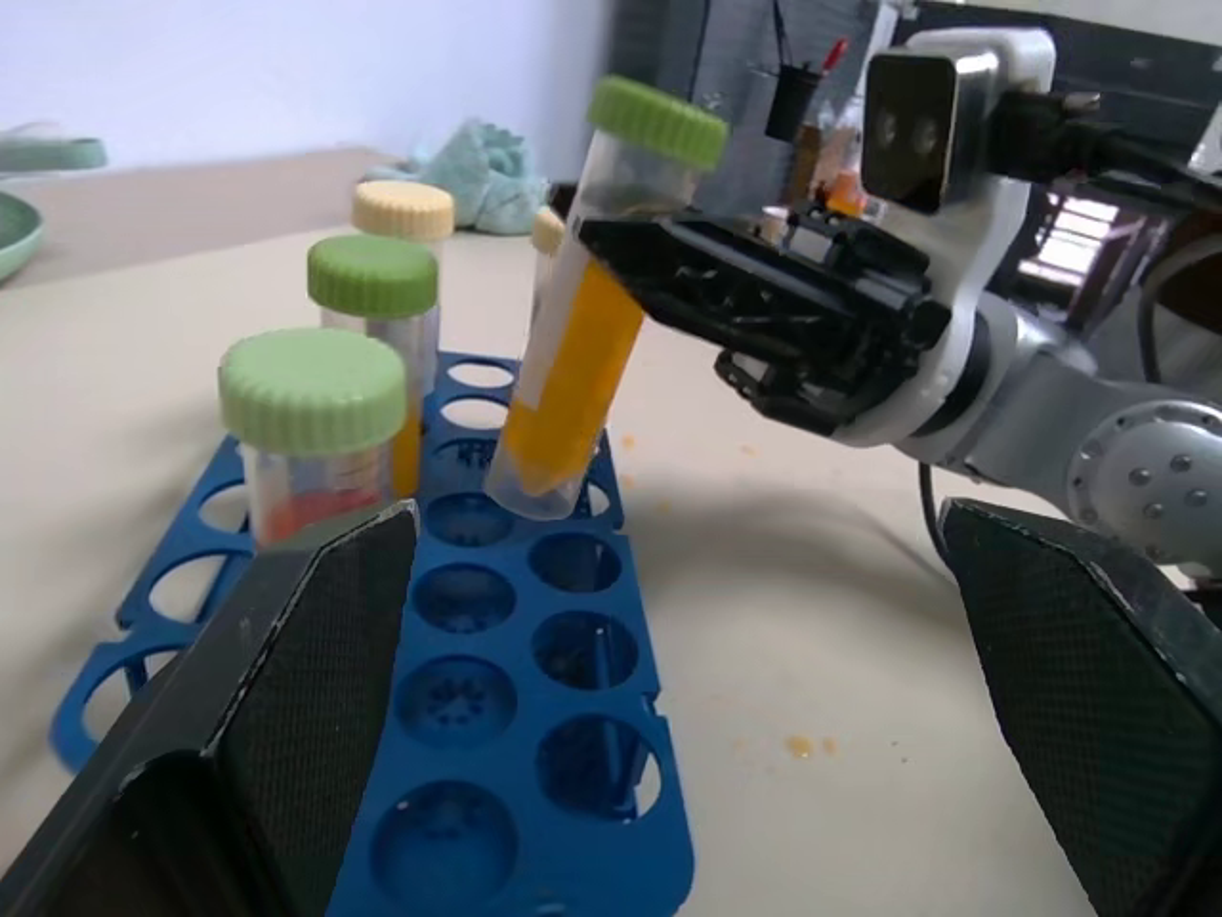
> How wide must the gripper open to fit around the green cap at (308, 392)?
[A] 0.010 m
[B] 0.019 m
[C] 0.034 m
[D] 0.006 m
C
